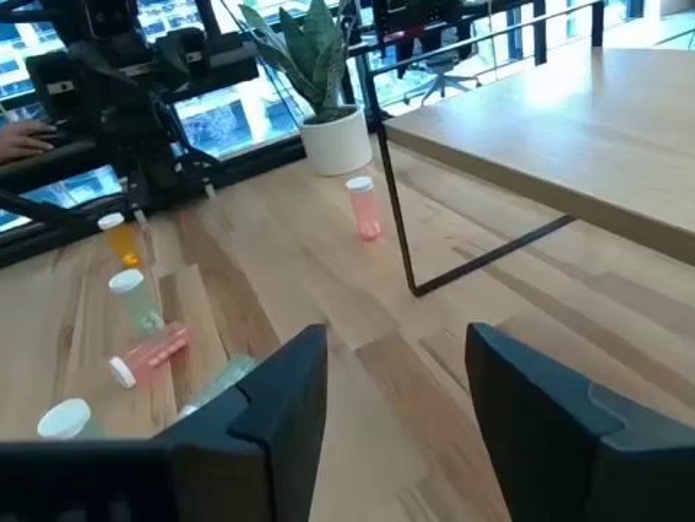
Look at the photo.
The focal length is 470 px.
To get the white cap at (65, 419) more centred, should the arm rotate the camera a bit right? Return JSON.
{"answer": "no"}
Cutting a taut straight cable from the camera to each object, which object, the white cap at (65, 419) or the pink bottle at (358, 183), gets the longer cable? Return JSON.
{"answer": "the pink bottle"}
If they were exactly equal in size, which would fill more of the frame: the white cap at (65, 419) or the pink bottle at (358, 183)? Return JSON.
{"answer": "the white cap"}
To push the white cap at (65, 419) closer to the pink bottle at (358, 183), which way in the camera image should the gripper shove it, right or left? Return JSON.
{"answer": "right"}
